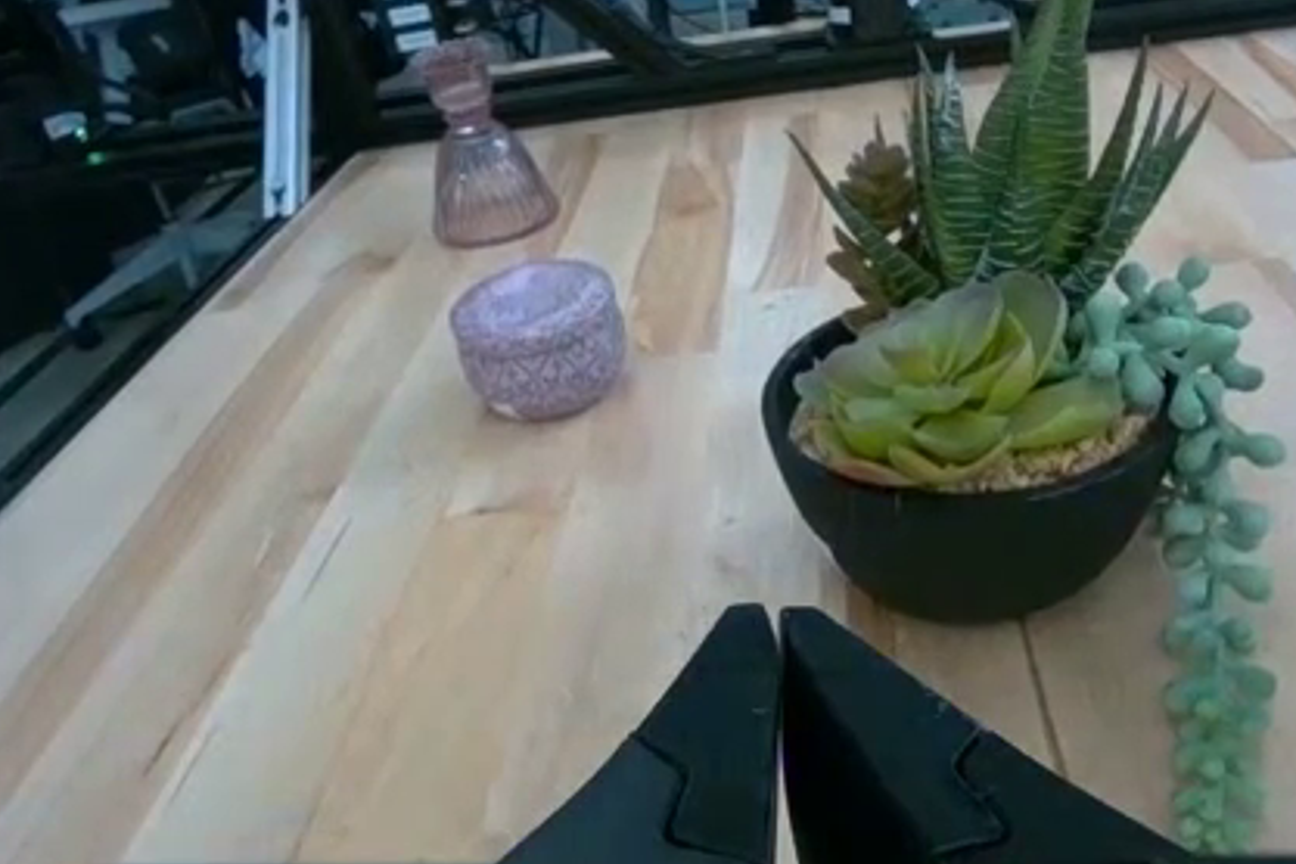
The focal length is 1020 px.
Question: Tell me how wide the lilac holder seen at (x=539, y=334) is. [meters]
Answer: It's about 0.06 meters across.

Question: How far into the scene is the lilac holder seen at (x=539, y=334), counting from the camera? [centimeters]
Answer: Estimated at 35 centimeters.

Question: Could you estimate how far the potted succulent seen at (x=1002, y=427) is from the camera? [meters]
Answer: Depth: 0.22 meters.

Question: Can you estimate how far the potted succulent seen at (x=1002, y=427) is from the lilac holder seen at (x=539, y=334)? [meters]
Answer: Close to 0.18 meters.

